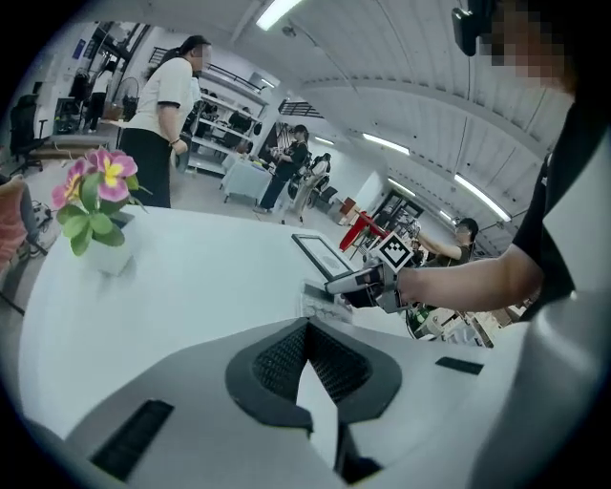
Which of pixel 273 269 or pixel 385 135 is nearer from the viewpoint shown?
pixel 273 269

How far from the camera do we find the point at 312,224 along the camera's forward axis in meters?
3.428

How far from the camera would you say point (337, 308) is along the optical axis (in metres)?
0.307

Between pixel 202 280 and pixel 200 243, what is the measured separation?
92 mm

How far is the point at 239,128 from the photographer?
7.358 ft

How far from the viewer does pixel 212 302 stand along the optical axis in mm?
182

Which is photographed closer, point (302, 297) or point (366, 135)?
point (302, 297)

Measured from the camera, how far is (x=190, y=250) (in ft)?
0.734

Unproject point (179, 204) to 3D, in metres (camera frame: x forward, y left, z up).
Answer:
(1.415, 1.543, 0.499)

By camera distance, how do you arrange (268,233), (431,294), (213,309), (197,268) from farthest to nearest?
(268,233) > (431,294) > (197,268) > (213,309)

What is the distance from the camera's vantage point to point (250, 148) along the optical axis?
8.453ft

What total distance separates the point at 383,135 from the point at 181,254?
448.6 centimetres

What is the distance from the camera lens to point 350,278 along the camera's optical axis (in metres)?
0.274

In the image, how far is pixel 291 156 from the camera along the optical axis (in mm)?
1978

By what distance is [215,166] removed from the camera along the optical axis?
254.3 cm

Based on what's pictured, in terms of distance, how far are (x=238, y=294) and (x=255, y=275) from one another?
5.9cm

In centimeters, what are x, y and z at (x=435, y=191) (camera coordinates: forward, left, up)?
(339.6, -403.1, 166.3)

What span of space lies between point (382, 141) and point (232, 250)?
145.94 inches

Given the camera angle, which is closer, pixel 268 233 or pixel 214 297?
pixel 214 297

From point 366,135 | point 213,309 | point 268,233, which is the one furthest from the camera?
point 366,135

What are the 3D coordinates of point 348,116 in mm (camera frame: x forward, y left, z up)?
(3010, -1173, 3470)

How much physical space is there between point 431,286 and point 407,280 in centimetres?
5.8

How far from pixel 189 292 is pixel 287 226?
1.294 feet
